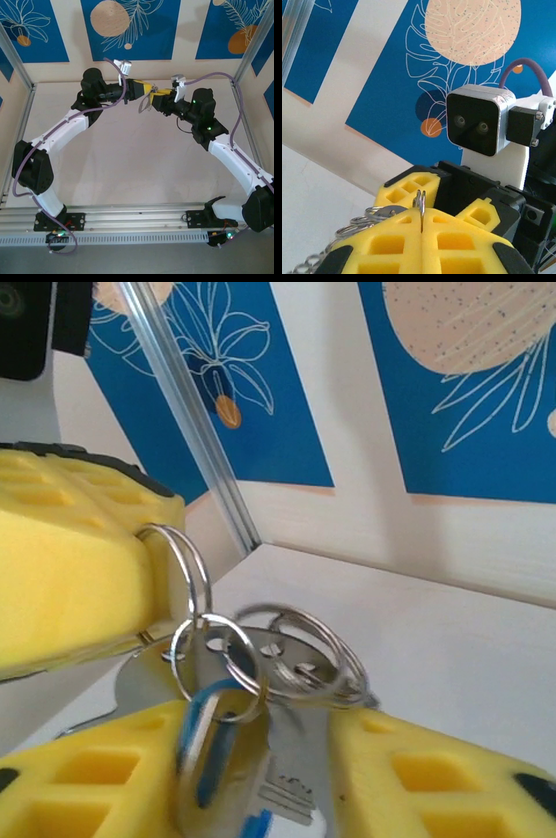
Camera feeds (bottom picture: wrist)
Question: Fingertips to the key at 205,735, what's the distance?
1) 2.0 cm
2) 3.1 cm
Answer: 1

